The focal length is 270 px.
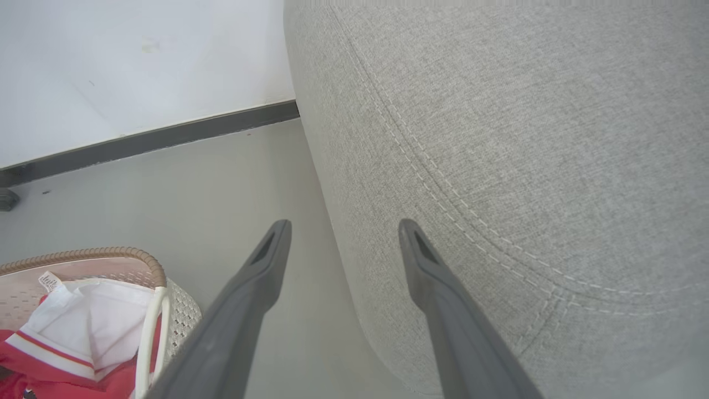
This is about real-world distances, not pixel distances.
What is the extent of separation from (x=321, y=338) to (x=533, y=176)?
0.351 meters

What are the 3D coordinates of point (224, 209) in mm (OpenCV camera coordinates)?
(-245, -20, 494)

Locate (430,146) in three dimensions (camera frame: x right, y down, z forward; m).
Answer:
(0.038, -0.038, 0.138)

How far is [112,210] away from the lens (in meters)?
0.491

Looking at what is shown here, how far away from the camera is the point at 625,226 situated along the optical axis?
104mm

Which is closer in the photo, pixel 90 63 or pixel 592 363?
pixel 592 363

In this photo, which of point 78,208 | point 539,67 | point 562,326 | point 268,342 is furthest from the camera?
point 78,208

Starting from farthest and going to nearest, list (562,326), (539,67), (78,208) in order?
(78,208) > (539,67) > (562,326)

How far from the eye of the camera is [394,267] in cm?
15.2

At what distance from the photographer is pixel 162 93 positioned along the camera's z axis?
0.482 m

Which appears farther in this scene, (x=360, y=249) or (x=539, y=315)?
(x=360, y=249)

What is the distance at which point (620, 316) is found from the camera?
102 millimetres

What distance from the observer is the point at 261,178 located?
1.731 ft

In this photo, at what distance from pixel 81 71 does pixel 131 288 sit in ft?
1.233

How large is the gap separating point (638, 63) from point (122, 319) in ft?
1.826

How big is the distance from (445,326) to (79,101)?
2.239 ft

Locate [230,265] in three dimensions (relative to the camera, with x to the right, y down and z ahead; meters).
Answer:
(-0.209, 0.074, 0.440)

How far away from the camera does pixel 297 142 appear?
1.883 feet

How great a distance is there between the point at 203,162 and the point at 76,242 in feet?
0.861

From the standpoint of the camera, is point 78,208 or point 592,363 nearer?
point 592,363

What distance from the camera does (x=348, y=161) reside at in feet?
0.610

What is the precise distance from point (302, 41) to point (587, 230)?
0.948 ft

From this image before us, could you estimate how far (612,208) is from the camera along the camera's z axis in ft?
0.348
